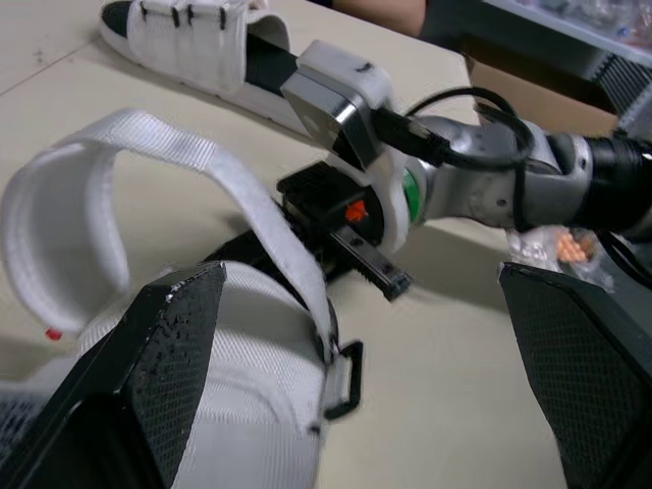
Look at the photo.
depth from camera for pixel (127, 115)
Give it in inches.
4.6 inches
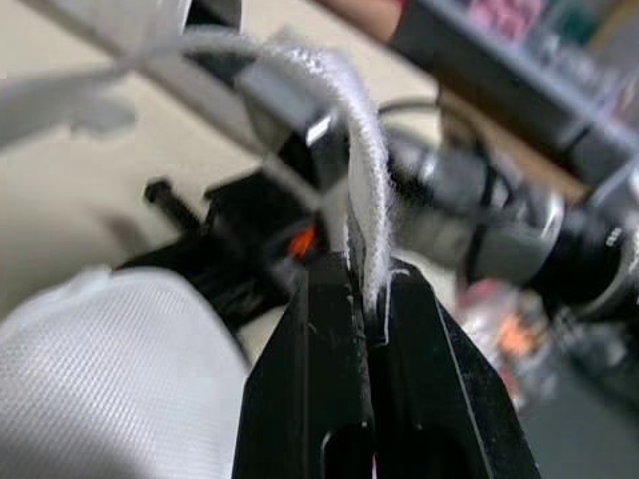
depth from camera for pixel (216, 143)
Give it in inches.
13.5 inches
